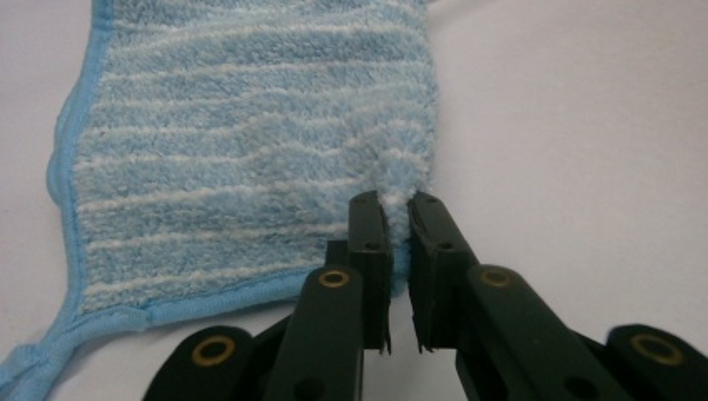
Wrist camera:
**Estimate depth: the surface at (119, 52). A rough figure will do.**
about 5 inches

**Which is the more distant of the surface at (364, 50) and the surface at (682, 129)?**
the surface at (682, 129)

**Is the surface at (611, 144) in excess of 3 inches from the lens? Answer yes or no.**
yes

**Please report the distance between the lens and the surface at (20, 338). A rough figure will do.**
about 5 inches

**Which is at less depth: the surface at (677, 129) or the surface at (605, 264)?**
the surface at (605, 264)

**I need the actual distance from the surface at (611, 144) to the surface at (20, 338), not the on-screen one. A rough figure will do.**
about 9 inches

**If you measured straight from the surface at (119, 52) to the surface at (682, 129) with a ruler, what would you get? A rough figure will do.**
about 9 inches

